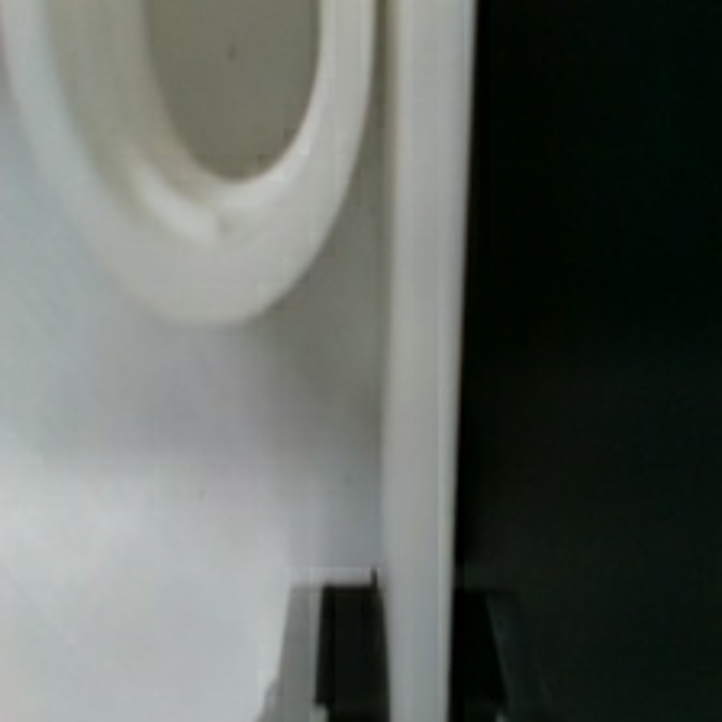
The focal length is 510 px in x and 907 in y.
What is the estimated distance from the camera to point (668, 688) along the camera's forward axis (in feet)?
0.36

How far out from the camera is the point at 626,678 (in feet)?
0.36

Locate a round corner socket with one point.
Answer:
(195, 146)
